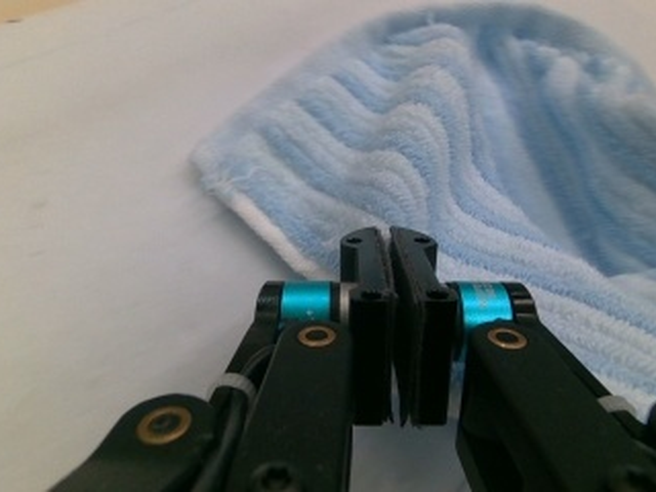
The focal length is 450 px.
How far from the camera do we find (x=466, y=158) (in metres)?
0.162

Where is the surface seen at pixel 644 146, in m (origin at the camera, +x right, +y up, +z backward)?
(0.115, 0.036, -0.157)

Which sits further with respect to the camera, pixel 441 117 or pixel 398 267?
pixel 441 117

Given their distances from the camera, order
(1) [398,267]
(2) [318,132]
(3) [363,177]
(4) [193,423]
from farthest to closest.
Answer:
(2) [318,132] > (3) [363,177] > (1) [398,267] > (4) [193,423]

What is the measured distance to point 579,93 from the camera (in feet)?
0.563

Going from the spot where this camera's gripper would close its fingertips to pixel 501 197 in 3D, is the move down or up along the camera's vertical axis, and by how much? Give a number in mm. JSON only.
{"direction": "up", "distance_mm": 25}

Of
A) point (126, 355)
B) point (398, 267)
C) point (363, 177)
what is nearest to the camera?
point (398, 267)

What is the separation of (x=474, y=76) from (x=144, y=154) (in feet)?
0.442

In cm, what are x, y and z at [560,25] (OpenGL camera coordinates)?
(10.2, 9.7, -19.1)

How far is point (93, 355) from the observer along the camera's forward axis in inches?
4.57

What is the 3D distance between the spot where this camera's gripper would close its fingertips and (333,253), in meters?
0.016

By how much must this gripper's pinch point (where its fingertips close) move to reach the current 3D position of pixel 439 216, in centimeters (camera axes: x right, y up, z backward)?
(2.3, 1.7, -2.7)

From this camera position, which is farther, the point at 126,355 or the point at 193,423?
the point at 126,355

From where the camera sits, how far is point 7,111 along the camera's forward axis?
156 mm

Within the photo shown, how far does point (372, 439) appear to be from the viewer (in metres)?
0.113

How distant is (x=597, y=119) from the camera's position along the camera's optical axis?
0.166 metres

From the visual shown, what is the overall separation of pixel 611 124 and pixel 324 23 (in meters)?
0.132

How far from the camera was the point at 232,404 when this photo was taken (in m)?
0.063

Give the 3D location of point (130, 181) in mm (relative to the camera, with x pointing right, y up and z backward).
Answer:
(-64, 21, -147)

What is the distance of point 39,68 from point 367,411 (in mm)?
174

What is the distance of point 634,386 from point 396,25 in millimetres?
167

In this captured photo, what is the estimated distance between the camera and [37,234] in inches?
5.22

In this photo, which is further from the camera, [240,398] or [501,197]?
[501,197]

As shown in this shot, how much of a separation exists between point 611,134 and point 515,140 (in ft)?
0.111

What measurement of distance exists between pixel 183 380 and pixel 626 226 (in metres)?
0.150

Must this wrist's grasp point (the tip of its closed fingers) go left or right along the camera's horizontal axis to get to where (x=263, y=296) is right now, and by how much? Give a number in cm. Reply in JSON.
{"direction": "left", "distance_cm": 2.5}

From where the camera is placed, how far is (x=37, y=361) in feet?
0.373
